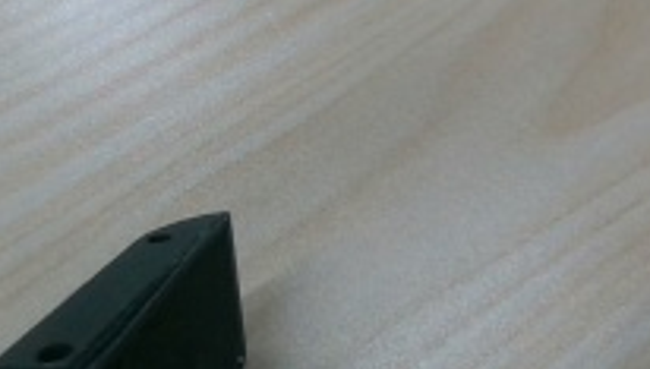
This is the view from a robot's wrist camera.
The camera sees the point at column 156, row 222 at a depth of 12.5 cm.
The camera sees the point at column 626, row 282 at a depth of 10.5 cm.
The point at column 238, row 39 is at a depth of 14.3 cm.
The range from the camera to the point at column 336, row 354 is 10.8 cm.
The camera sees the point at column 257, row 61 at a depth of 14.0 cm.
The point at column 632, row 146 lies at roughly 11.8 cm from the camera.
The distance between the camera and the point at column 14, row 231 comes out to 12.8 cm.
